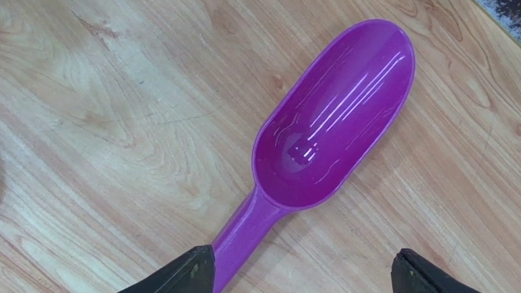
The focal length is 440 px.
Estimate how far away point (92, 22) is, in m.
0.262
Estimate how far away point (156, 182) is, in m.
0.281
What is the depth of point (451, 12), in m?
0.300
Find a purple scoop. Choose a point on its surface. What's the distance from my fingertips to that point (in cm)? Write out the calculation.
Where the fingertips would meet: at (300, 256), depth ≈ 14.9 cm
Purple scoop: at (327, 126), depth ≈ 26.5 cm
Ahead = object depth − fingertip depth = 26.5 − 14.9 = 11.6 cm
Right of the fingertips ≈ 1.6 cm
Down from the fingertips ≈ -6.5 cm
Straight-line distance = √(ahead² + right² + down²) = √(11.6² + 1.6² + (-6.5)²) = 13.4 cm
